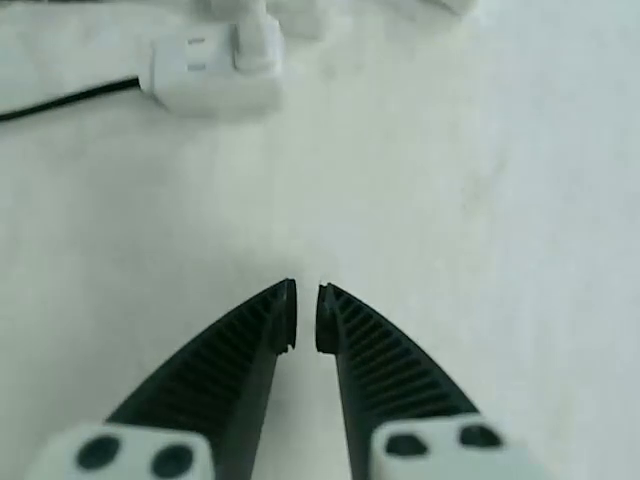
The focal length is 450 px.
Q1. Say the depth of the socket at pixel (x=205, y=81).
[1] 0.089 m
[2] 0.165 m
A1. 2

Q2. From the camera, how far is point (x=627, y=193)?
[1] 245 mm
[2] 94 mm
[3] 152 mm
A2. 3

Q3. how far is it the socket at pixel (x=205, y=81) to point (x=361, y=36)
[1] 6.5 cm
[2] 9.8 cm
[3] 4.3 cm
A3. 1

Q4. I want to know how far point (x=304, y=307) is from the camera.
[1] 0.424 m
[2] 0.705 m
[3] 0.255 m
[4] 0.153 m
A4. 4

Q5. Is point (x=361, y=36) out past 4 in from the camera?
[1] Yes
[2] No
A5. 1

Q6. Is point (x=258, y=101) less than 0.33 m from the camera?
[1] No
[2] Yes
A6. 2

